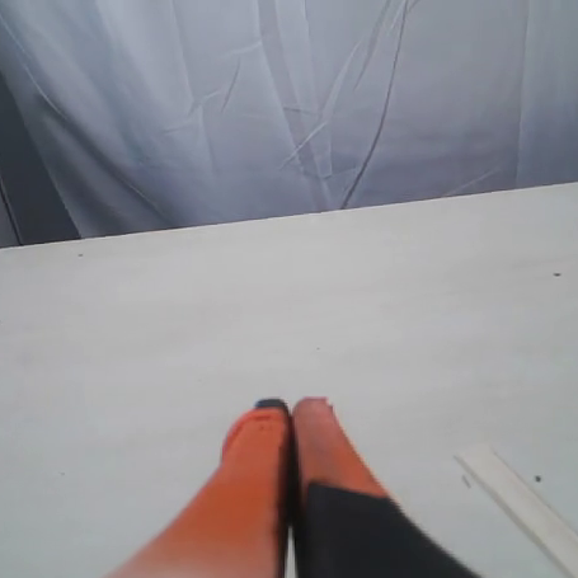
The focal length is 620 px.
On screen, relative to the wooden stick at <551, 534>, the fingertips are higher.
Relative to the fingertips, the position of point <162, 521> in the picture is lower.
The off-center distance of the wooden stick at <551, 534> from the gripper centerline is 0.13 metres to the right.
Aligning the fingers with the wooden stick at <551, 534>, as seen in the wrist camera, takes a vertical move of 0.16 metres down.
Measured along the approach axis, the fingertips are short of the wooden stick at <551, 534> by 0.15 metres.
